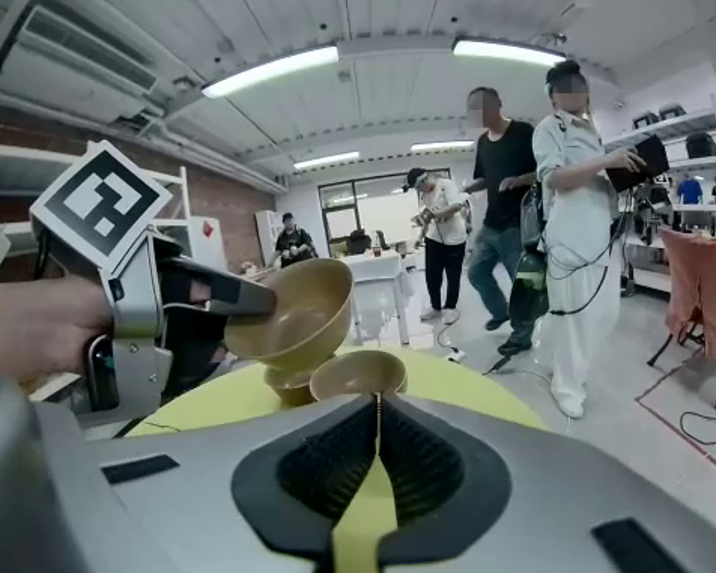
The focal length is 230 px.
Q1. Depth estimate for the spot at column 465, row 167, please.
A1. ~4.71 metres

Q2. Tell me the distance from the viewpoint to the spot at column 244, row 269.
A2. ~3.92 metres

Q3. Checking: how far is the spot at column 322, row 238 from my camera right now?
A3. ~5.35 metres

